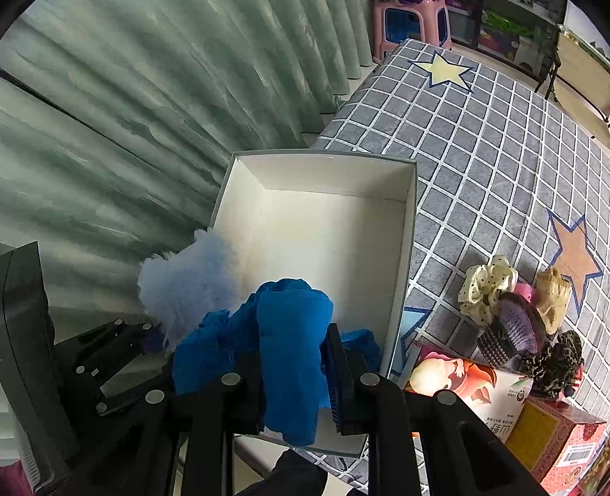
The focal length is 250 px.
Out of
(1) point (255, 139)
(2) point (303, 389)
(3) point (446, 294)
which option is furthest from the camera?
(1) point (255, 139)

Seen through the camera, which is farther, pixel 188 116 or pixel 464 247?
pixel 188 116

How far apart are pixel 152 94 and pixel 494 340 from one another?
2.239 feet

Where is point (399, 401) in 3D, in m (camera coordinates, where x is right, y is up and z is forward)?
(0.029, -0.046, 0.063)

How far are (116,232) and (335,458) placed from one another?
61.3 centimetres

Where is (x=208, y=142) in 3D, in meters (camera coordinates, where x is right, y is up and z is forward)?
(-0.249, 0.278, 0.584)

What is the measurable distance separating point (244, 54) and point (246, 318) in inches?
27.25

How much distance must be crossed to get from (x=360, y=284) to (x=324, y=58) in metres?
0.932

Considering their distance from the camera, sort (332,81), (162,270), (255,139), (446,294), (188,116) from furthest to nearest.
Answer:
(332,81), (255,139), (188,116), (446,294), (162,270)

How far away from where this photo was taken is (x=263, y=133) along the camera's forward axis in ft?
2.528

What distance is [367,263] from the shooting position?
0.291m

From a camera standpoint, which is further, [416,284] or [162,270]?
[416,284]

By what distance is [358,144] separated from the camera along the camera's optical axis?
1.090 ft

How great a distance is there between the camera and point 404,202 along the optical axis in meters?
0.295

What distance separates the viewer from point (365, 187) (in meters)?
0.288

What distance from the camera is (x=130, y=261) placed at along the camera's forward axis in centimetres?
52.5

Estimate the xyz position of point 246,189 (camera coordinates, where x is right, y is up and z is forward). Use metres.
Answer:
(-0.073, 0.075, 0.308)

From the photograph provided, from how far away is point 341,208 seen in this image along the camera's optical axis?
31.6cm

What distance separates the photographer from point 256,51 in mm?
549

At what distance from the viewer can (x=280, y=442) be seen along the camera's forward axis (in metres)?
0.178

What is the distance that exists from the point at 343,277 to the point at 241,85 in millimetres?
631

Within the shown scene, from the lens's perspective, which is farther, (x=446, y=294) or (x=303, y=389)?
(x=446, y=294)

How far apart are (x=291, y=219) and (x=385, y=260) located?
0.431ft
